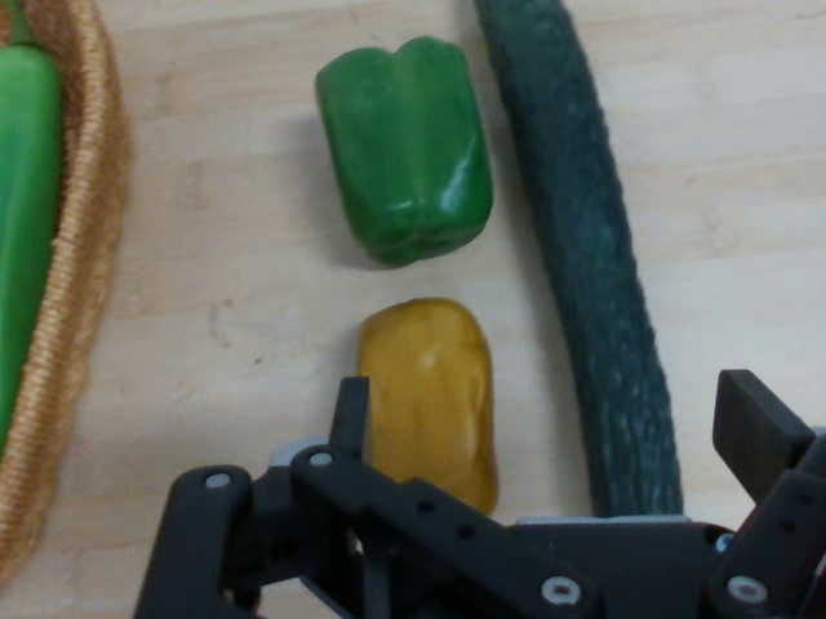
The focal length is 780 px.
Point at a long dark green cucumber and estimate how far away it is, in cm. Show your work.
Location: (537, 57)
Opposite edges: (546, 264), (631, 244)
Size in the image = √((631 - 546)² + (264 - 244)²) = 87 px
Real size ≈ 3.4 cm
Distance = focal length · real size / size in the image = 780 · 3.4 / 87 = 30.5 cm
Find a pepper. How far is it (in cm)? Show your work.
Location: (400, 112)
Opposite edges: (385, 51), (434, 255)
Size in the image = √((434 - 385)² + (255 - 51)²) = 210 px
Real size ≈ 8.2 cm
Distance = focal length · real size / size in the image = 780 · 8.2 / 210 = 30.5 cm
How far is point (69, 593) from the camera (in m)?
0.321
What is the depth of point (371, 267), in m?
0.345
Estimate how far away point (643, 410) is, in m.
0.289
